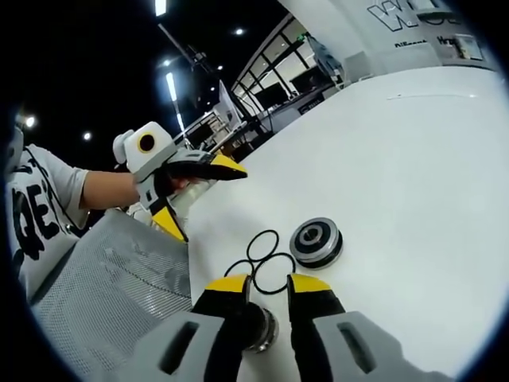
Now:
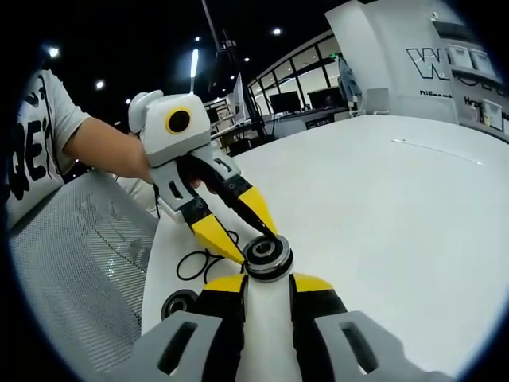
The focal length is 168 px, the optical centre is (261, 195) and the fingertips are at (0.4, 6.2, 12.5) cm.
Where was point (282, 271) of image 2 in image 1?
[334, 255]
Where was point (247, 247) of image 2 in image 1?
[294, 238]
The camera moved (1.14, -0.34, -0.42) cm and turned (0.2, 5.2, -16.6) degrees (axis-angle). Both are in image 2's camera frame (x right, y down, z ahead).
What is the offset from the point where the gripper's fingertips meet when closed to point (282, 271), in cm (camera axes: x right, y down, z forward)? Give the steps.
In image 1: (334, 255)
Lens distortion: too large to triangulate
Depth ≈ 12.3 cm
Right of the camera ≈ 1.6 cm
Down from the camera ≈ 6.0 cm
From the fingertips = (right, down, depth) - fingertips = (1.6, 6.0, 12.3) - (0.4, 6.2, 12.5) = (1.2, -0.2, -0.2) cm
Is that point where the fingertips would close? yes
